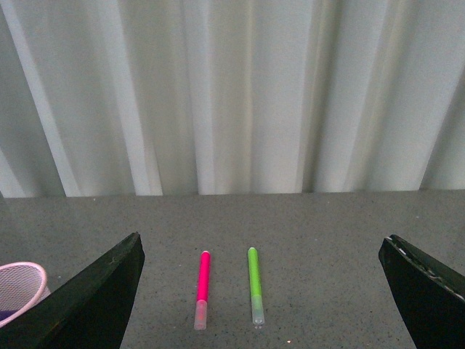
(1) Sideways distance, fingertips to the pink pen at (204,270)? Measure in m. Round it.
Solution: left: 0.05m
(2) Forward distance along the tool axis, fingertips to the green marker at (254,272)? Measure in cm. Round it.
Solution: about 24cm
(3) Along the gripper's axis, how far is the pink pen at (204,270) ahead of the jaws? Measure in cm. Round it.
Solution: about 24cm
